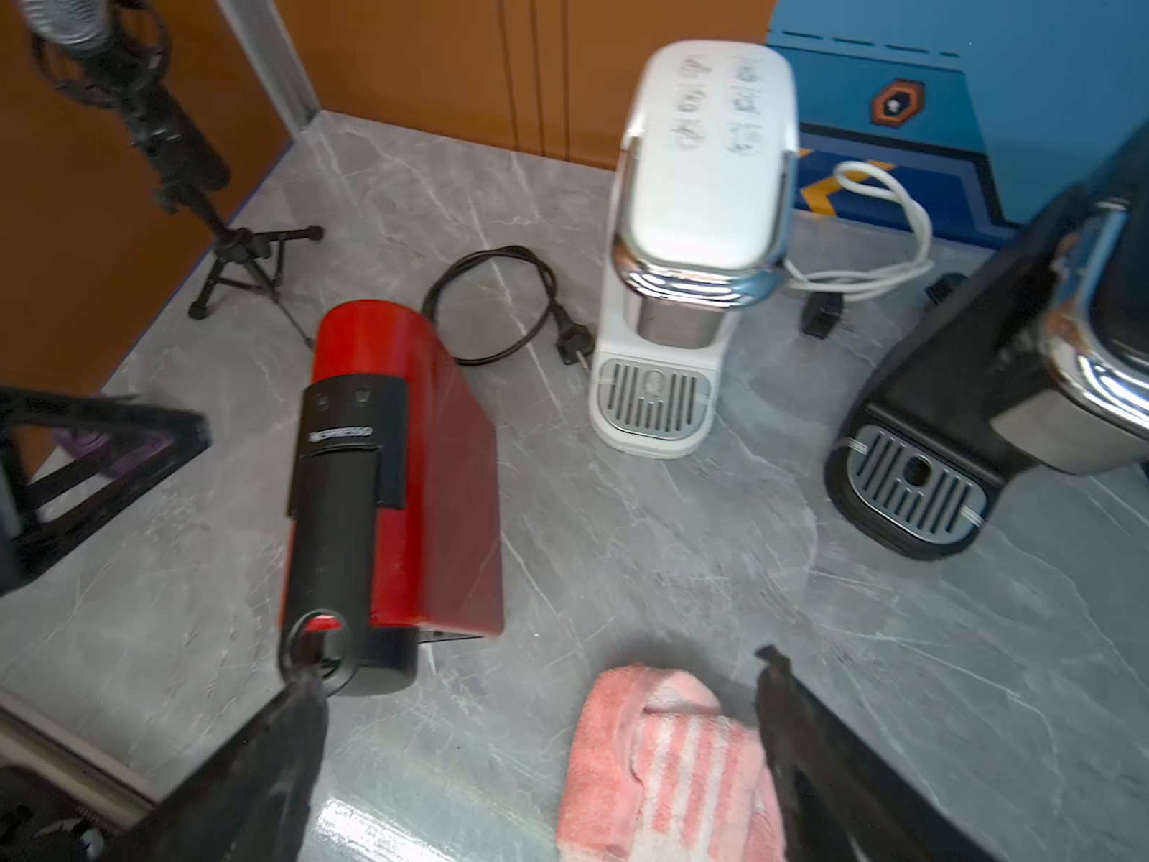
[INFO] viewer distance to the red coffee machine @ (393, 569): 0.246 metres
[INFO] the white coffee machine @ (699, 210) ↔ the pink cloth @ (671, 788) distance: 0.337 metres
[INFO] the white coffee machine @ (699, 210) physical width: 0.092 metres
